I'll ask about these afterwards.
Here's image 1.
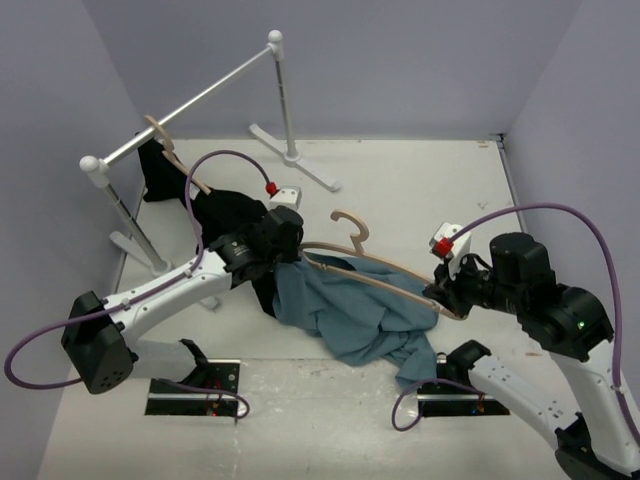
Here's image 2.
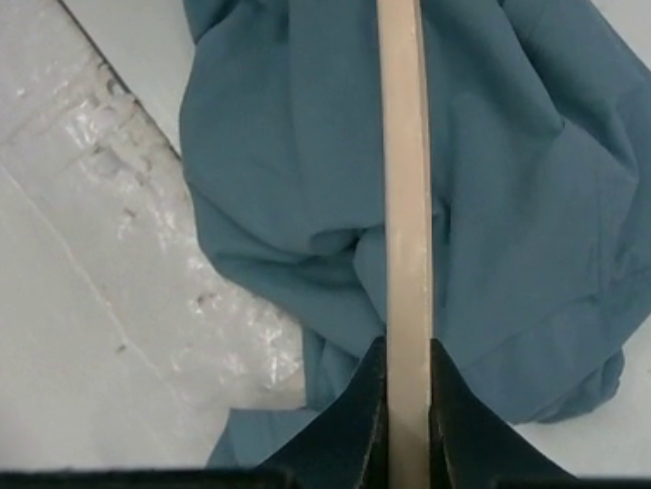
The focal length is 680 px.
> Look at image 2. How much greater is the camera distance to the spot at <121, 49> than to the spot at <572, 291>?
12.4 centimeters
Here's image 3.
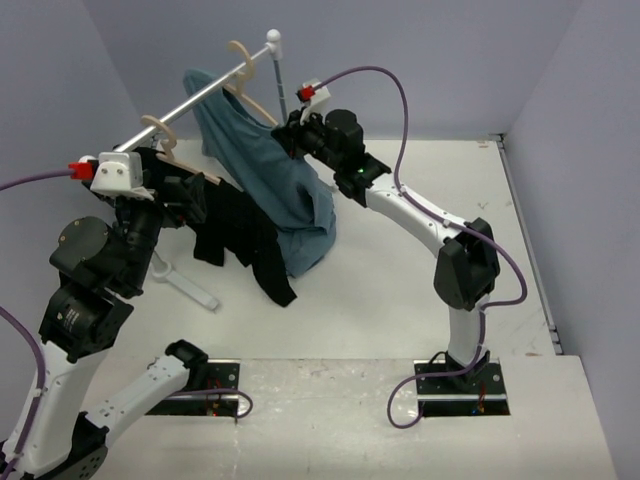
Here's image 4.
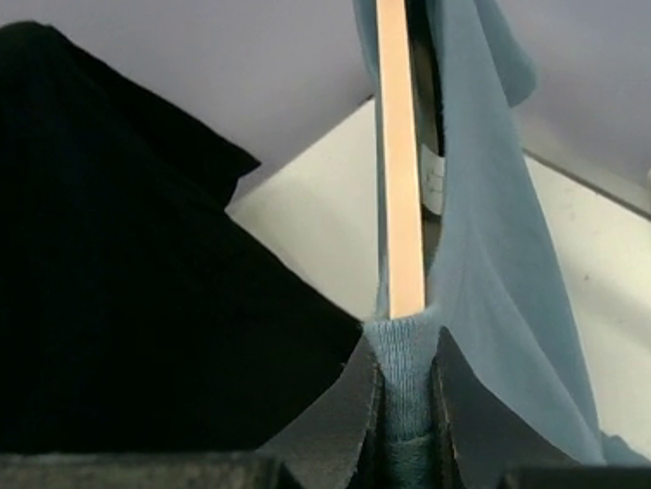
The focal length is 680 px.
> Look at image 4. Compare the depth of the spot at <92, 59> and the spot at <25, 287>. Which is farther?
the spot at <92, 59>
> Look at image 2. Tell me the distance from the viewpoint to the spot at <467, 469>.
7.5 centimeters
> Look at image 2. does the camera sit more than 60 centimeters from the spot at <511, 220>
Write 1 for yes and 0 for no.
0
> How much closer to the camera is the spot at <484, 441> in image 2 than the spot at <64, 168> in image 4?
27.6 centimeters
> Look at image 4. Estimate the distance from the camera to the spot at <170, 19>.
59.6 centimeters
